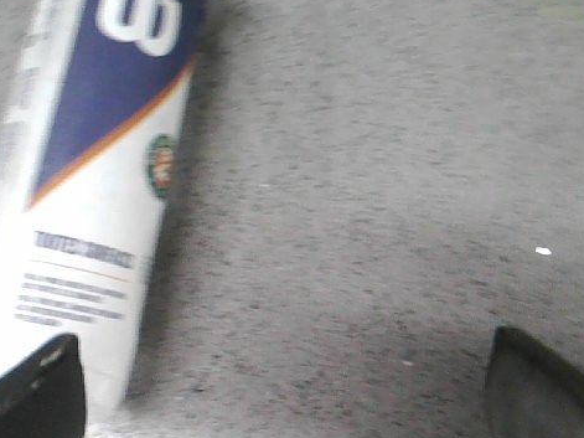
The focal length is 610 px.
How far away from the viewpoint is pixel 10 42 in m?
0.337

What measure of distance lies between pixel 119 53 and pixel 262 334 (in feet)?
0.463

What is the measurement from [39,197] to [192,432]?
12.5 cm

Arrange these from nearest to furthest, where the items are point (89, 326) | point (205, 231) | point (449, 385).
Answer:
point (89, 326) → point (449, 385) → point (205, 231)

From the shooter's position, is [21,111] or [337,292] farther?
[337,292]

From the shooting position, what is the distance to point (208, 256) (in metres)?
0.302

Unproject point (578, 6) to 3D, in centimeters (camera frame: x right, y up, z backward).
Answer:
(15.7, 11.6, -33.8)

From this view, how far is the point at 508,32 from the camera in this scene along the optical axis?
334 millimetres

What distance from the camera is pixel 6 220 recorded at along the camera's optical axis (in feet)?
0.770

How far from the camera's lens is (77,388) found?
0.358 feet

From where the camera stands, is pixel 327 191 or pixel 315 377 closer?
pixel 315 377

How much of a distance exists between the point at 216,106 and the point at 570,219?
0.189 m

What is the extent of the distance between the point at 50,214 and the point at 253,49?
0.498 feet

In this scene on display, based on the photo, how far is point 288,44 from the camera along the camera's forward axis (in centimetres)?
33.4

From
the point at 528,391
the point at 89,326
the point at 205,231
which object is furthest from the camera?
the point at 205,231

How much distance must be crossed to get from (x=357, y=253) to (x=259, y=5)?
151 millimetres

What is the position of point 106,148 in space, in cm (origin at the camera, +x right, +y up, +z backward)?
(-7.5, 2.9, -24.7)

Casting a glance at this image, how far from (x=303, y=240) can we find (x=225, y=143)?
0.217ft

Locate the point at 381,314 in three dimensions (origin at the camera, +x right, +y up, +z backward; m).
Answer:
(0.042, -0.045, -0.292)

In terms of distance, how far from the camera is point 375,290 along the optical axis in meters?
0.295

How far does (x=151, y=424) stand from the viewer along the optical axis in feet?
0.922

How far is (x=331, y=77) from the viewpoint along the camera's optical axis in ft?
1.075

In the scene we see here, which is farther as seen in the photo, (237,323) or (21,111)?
(237,323)
